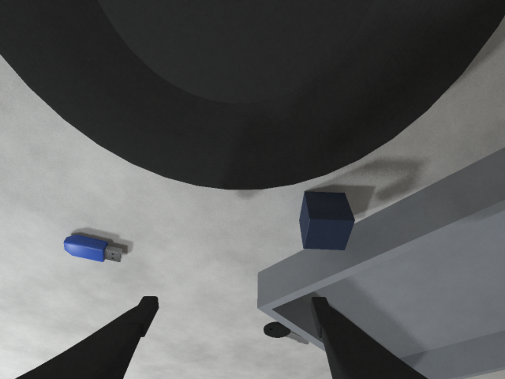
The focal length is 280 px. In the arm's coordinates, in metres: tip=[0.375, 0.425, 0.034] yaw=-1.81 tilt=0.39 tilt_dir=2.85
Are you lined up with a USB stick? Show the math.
USB stick: at (91, 249)
Going straight down, the gripper lands at: (242, 210)
Offset right in the image: about -0.112 m
Offset up in the image: about -0.033 m
Image right, in the arm's axes = (cos(yaw), sin(yaw)) = (cos(-1.81), sin(-1.81)) = (-0.237, -0.972)
Image up, in the arm's axes = (-sin(yaw), cos(yaw)) = (0.972, -0.237)
Move = offset right * image right + offset up * image up = -0.112 * (-0.237, -0.972) + (-0.033) * (0.972, -0.237) = (-0.006, 0.117) m
New position = tip + move = (0.375, 0.425) + (-0.006, 0.117) = (0.369, 0.542) m
Length of the move = sqrt((-0.006)^2 + 0.117^2) = 0.117 m
Lined up (within 0.02 m)? 0.117 >= 0.02, so no
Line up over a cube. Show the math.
Cube: at (325, 220)
Going straight down, the gripper lands at: (242, 210)
Offset right in the image: about 0.048 m
Offset up in the image: about 0.017 m (as if seen from straight overhead; perspective puts the point's pixel below the landing spot)
Image right, in the arm's axes = (cos(yaw), sin(yaw)) = (cos(-1.81), sin(-1.81)) = (-0.237, -0.972)
Image up, in the arm's axes = (-sin(yaw), cos(yaw)) = (0.972, -0.237)
Move = offset right * image right + offset up * image up = 0.048 * (-0.237, -0.972) + 0.017 * (0.972, -0.237) = (0.005, -0.051) m
New position = tip + move = (0.375, 0.425) + (0.005, -0.051) = (0.380, 0.374) m
Length of the move = sqrt(0.005^2 + (-0.051)^2) = 0.051 m
Lined up already (within 0.02 m)? 0.051 >= 0.02, so no
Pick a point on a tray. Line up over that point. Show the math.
Tray: at (418, 287)
Going straight down, the gripper lands at: (242, 210)
Offset right in the image: about 0.147 m
Offset up in the image: about -0.082 m
Image right, in the arm's axes = (cos(yaw), sin(yaw)) = (cos(-1.81), sin(-1.81)) = (-0.237, -0.972)
Image up, in the arm's axes = (-sin(yaw), cos(yaw)) = (0.972, -0.237)
Move = offset right * image right + offset up * image up = 0.147 * (-0.237, -0.972) + (-0.082) * (0.972, -0.237) = (-0.115, -0.123) m
New position = tip + move = (0.375, 0.425) + (-0.115, -0.123) = (0.260, 0.302) m
Length of the move = sqrt((-0.115)^2 + (-0.123)^2) = 0.168 m
Lined up already (within 0.02 m)? 0.168 >= 0.02, so no
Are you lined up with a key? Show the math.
Key: at (282, 332)
Going straight down, the gripper lands at: (242, 210)
Offset right in the image: about 0.037 m
Offset up in the image: about -0.164 m
Image right, in the arm's axes = (cos(yaw), sin(yaw)) = (cos(-1.81), sin(-1.81)) = (-0.237, -0.972)
Image up, in the arm's axes = (-sin(yaw), cos(yaw)) = (0.972, -0.237)
Move = offset right * image right + offset up * image up = 0.037 * (-0.237, -0.972) + (-0.164) * (0.972, -0.237) = (-0.168, 0.003) m
New position = tip + move = (0.375, 0.425) + (-0.168, 0.003) = (0.207, 0.428) m
Length of the move = sqrt((-0.168)^2 + 0.003^2) = 0.168 m
Lined up (within 0.02 m)? 0.168 >= 0.02, so no
